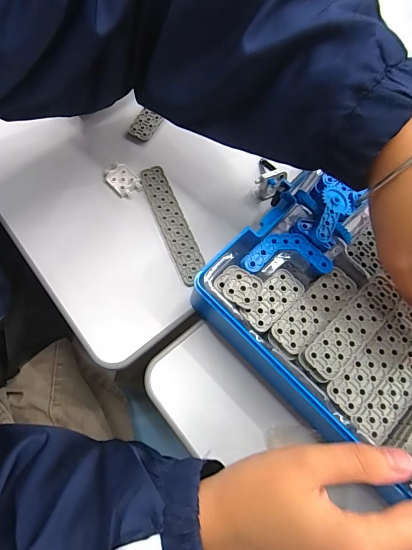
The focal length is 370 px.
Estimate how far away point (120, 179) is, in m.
0.361
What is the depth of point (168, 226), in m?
0.349
